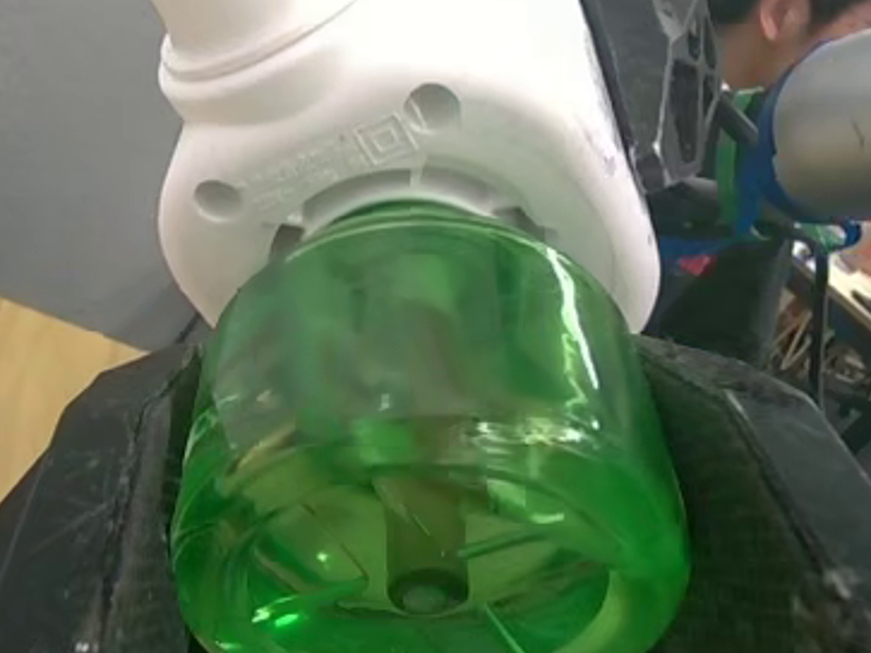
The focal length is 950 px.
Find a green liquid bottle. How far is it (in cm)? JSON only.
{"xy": [433, 522], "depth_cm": 7.5}
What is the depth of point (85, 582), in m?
0.062
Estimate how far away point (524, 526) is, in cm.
7.4
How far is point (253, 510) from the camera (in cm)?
7.5
